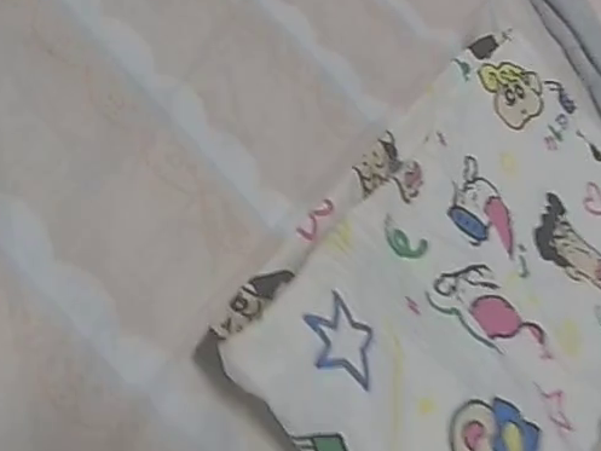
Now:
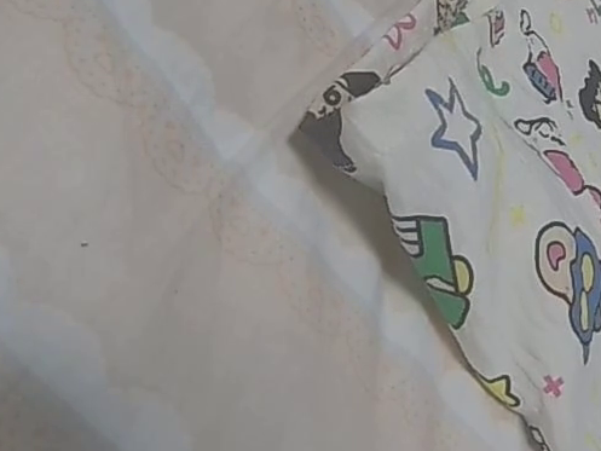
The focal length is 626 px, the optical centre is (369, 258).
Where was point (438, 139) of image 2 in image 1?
[322, 360]
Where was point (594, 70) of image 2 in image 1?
[553, 203]
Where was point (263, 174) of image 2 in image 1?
[166, 395]
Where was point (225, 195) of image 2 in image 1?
[126, 423]
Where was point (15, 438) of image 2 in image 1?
out of view
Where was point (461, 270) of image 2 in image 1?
out of view
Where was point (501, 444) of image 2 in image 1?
out of view
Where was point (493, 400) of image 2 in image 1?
out of view
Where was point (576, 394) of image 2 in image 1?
out of view
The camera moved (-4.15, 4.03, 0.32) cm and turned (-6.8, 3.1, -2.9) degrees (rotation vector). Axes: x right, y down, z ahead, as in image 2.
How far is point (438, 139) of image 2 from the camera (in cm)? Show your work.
Same point in image 1: (322, 360)
Lens distortion: small
Without the rotation = (322, 360) rotated by (6.8, -3.1, 2.9) degrees = (285, 282)
Disparity in x = 285 − 438 = -153 px
Pixels from centre = 285 − 369 = -84 px
Depth = (focal length × move right − pixels from centre × move ahead) ÷ disparity = (626 × (-4.15) − (-84) × 0.32) ÷ (-153) = (-2597.9 − (-26.88)) ÷ (-153) = -2571.02 ÷ (-153) = 16.8 cm
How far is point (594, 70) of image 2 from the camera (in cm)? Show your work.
Same point in image 1: (553, 203)
Lens distortion: too large to triangulate
Depth by eye ≈ 33.4 cm
